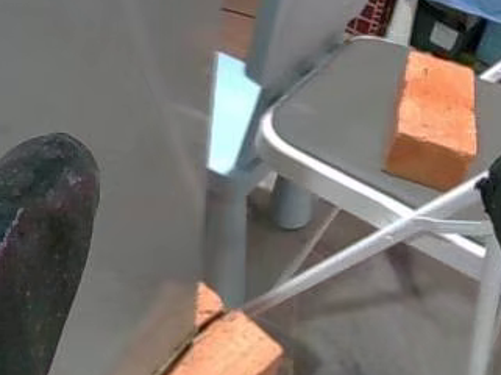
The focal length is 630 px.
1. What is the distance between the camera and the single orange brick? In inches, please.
approximately 29.9 in
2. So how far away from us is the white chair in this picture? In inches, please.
approximately 33.5 in
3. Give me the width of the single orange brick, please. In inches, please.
approximately 4.1 in
